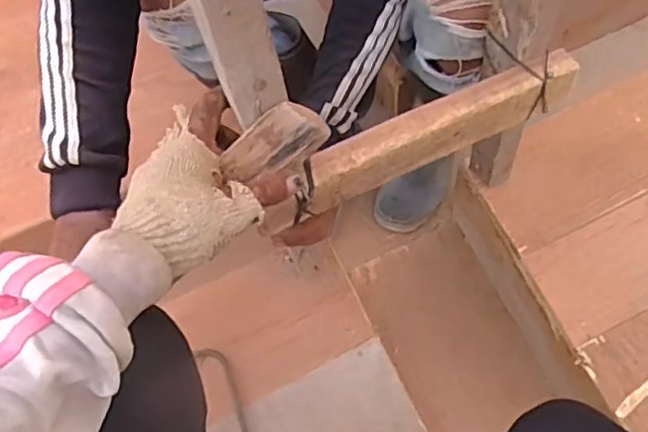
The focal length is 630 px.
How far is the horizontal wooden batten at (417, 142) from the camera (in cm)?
56.1
